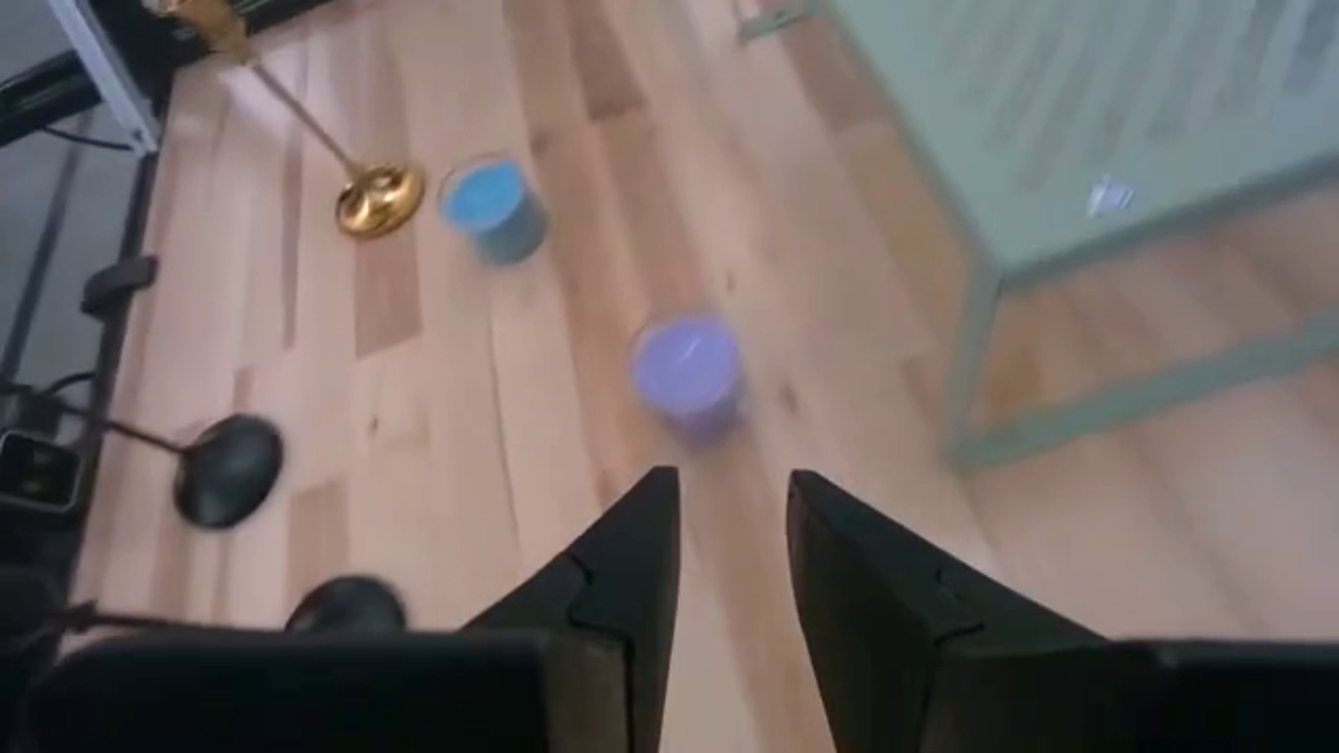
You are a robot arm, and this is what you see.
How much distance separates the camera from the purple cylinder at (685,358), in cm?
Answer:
30.0 centimeters
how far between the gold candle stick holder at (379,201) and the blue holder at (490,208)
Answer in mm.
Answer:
115 millimeters
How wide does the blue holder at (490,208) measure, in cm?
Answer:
4.6 centimeters
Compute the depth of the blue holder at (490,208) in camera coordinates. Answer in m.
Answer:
0.382 meters
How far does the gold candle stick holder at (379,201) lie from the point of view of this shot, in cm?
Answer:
44.8 centimeters
